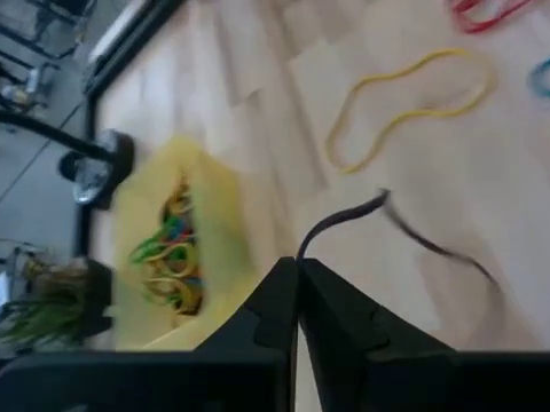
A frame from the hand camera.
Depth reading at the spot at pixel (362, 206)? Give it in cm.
28.5 centimeters
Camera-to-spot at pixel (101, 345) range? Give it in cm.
45.5 centimeters
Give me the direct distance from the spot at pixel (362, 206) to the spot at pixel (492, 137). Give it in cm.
9.6 centimeters
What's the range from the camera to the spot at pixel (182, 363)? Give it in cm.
3.4 centimeters
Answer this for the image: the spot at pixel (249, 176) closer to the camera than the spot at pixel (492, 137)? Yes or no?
No
